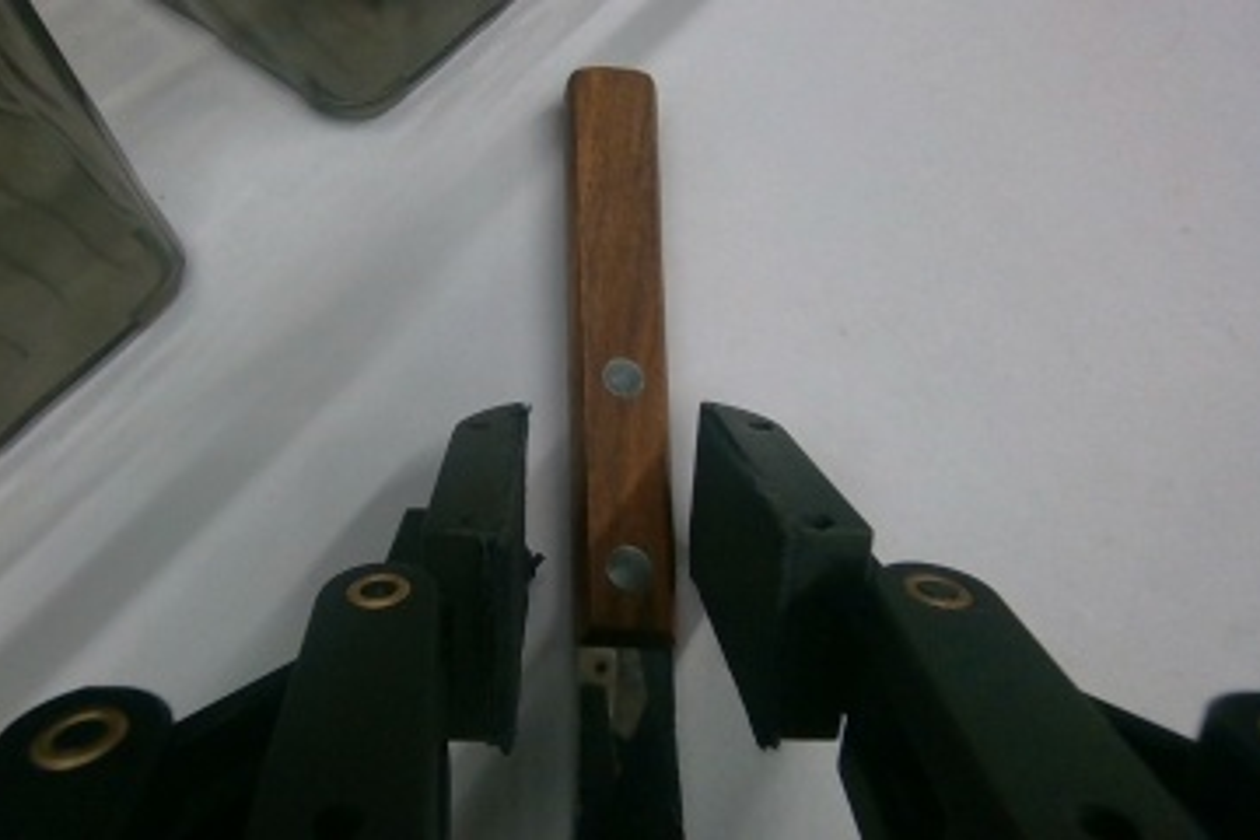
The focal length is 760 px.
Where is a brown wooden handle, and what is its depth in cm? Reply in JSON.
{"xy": [617, 313], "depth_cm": 9.9}
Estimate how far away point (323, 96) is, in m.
0.133
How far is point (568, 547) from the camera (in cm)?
10.3
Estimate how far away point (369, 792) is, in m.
0.048
